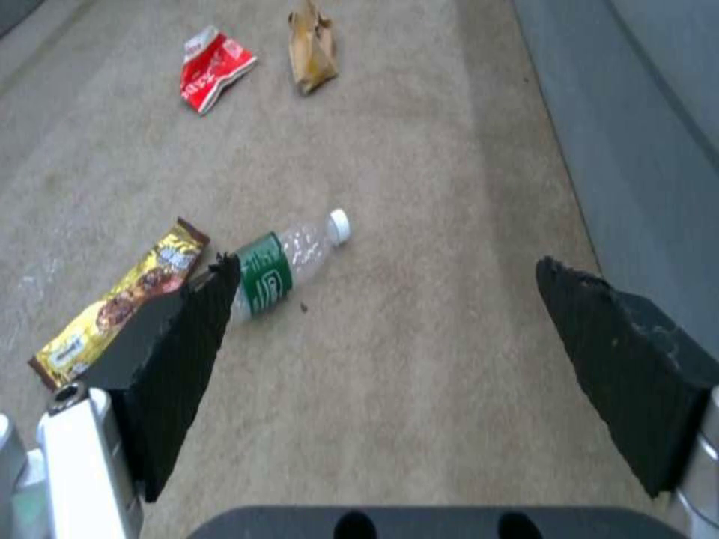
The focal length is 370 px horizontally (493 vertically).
what depth is the bottle at
Answer:
40.9 cm
Please tell me how long the red-and-white packet is.
Answer:
14.3 cm
